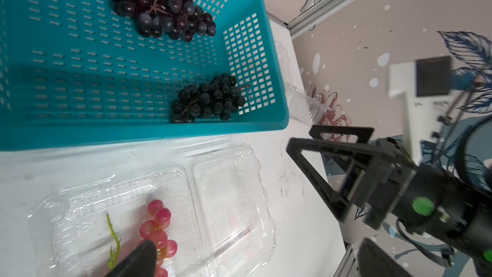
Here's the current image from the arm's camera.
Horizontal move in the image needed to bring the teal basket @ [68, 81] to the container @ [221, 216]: right.
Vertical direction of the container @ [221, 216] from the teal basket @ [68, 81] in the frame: down
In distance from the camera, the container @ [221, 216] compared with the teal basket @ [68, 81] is farther.
